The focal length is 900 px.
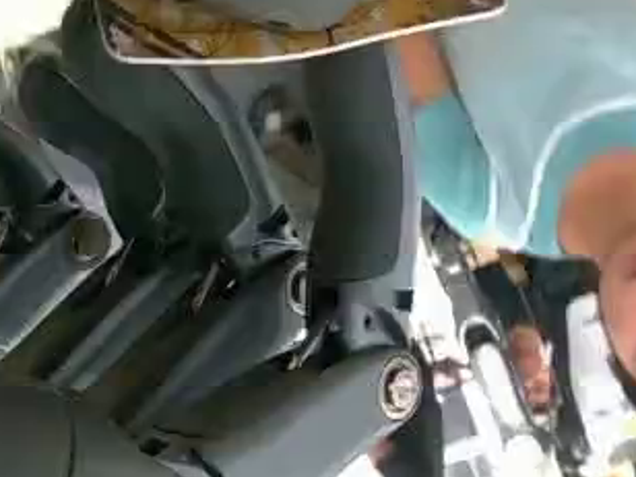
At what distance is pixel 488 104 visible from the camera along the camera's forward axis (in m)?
0.95

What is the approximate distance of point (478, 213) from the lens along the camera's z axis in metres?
0.99

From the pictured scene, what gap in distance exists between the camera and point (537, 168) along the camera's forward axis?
92.1cm

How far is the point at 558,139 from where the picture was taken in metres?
0.91

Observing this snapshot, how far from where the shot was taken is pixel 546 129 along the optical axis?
0.91 metres
